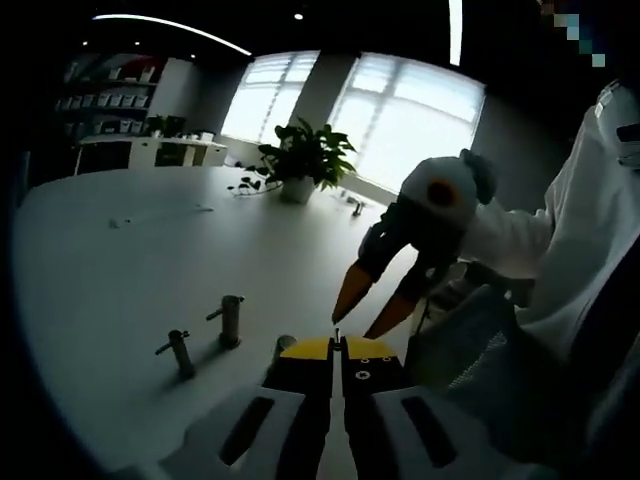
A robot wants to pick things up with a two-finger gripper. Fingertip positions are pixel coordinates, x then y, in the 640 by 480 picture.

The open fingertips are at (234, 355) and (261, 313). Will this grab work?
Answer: No

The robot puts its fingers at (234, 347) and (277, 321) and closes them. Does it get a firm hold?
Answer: No

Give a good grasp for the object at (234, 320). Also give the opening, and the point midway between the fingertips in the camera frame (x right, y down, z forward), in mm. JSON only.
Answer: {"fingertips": [[214, 310], [242, 334]], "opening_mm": 44, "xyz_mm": [-114, 84, 198]}

